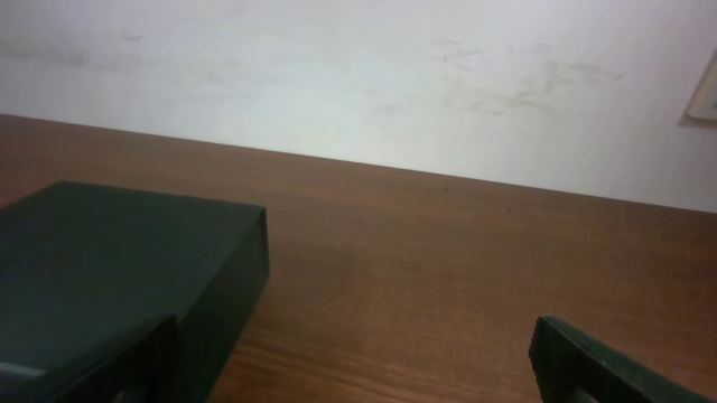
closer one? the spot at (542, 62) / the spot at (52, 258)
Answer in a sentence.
The spot at (52, 258) is the nearer one.
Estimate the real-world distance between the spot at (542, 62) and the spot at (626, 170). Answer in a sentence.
That's roughly 21.9 cm.
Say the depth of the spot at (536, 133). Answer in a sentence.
The spot at (536, 133) sits about 56.0 cm away.
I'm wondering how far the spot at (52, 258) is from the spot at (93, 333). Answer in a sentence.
That's roughly 8.9 cm.
